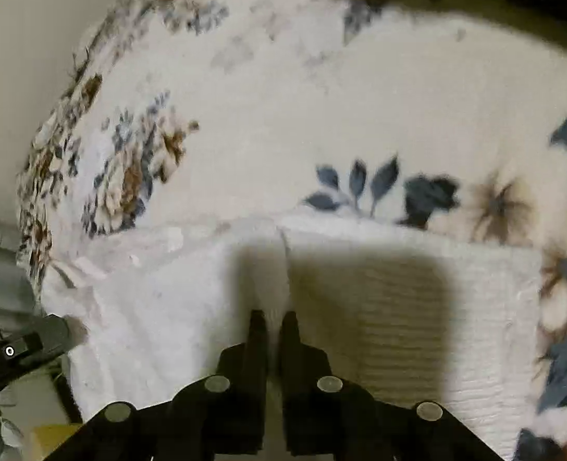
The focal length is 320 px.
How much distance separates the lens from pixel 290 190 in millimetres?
225

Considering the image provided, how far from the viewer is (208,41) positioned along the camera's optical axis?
0.339 m

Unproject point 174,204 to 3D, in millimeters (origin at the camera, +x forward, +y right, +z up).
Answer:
(287, -100, 24)

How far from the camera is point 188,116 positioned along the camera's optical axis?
1.034 feet

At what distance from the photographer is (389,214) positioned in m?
0.183

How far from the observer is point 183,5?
0.420 m

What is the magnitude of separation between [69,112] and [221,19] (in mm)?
478

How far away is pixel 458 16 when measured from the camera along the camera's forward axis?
0.596 ft

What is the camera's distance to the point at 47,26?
74.0cm

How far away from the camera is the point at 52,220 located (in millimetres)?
486

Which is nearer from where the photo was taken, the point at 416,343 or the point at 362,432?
the point at 362,432

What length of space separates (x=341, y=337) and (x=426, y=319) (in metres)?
0.049

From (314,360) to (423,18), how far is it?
0.252m

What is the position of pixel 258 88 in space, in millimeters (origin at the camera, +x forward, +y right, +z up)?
(270, -22, 127)

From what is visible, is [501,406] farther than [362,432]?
Yes

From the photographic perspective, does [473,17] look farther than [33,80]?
No

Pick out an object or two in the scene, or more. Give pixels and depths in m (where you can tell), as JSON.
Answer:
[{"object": "white garment", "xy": [180, 327]}, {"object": "floral blanket", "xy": [378, 92], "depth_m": 0.206}]

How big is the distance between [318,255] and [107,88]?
523mm
